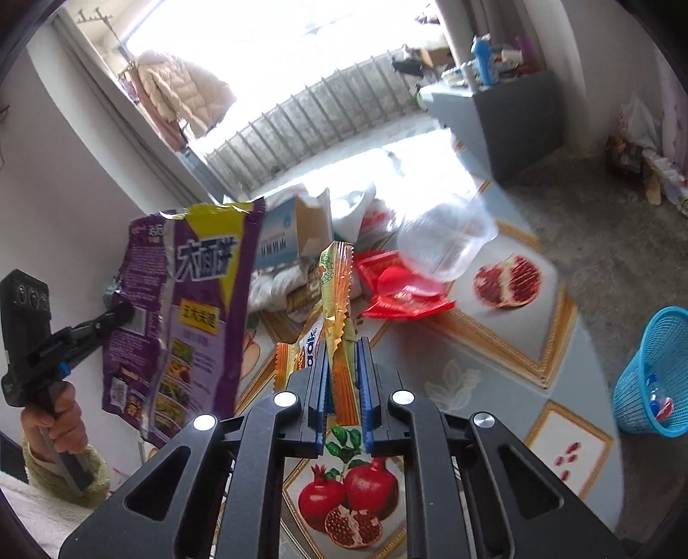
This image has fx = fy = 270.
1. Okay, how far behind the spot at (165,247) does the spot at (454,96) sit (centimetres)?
51.7 centimetres
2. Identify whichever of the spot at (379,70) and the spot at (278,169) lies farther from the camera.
the spot at (278,169)
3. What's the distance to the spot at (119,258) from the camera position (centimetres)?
107.4 centimetres
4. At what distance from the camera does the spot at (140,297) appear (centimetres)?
19.0 centimetres
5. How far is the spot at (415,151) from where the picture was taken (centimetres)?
38.1 centimetres
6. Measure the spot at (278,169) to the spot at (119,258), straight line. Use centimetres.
168.0 centimetres
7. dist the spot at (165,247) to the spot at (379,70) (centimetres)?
225.1 centimetres
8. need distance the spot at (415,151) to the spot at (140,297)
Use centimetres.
42.5 centimetres
